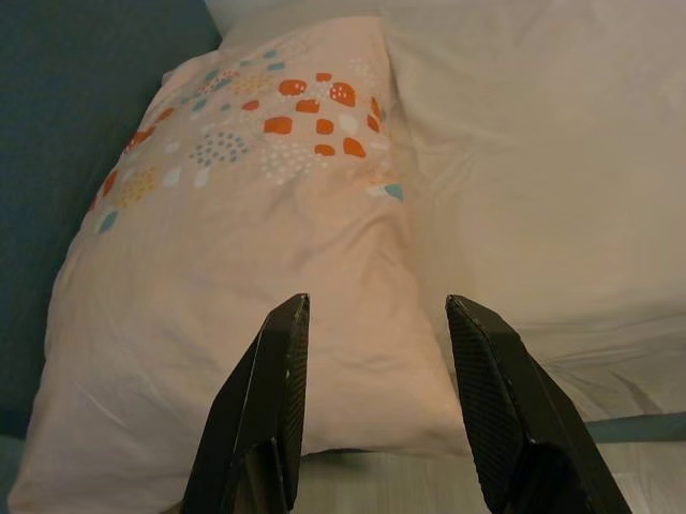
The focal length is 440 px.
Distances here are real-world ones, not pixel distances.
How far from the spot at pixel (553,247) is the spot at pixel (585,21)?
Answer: 41.8 centimetres.
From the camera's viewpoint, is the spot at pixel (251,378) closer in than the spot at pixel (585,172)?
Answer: Yes.
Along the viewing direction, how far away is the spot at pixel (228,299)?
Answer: 35.0 centimetres.
